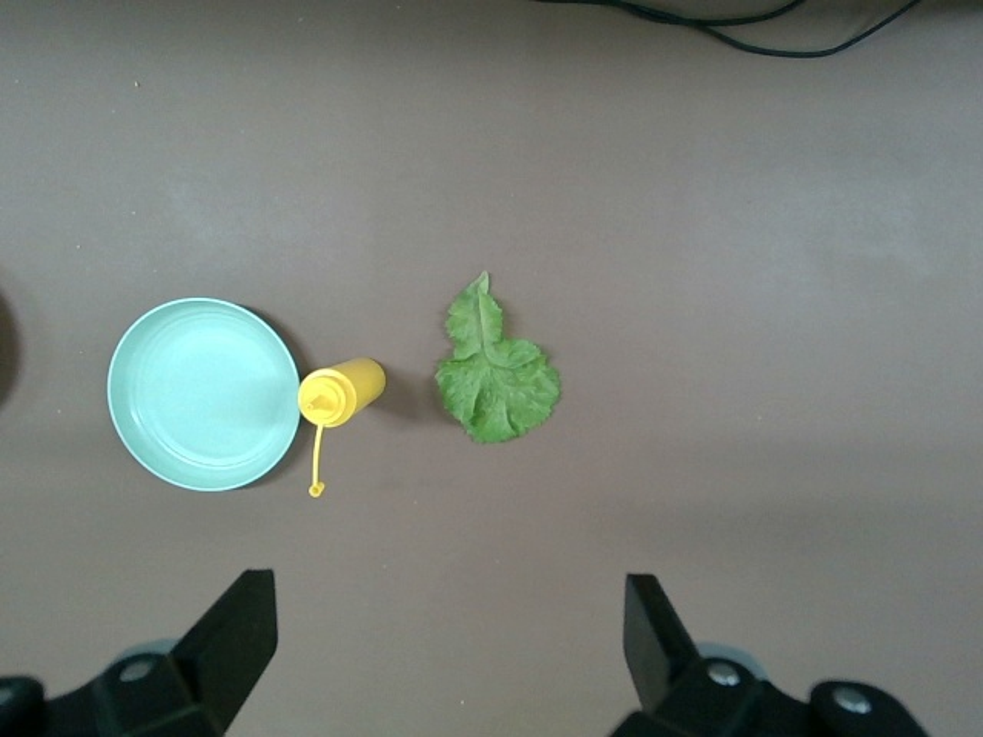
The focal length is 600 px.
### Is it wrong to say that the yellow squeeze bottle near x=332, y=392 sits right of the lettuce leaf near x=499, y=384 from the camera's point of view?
yes

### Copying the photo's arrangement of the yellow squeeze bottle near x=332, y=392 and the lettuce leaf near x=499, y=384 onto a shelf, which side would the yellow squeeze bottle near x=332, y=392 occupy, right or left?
left

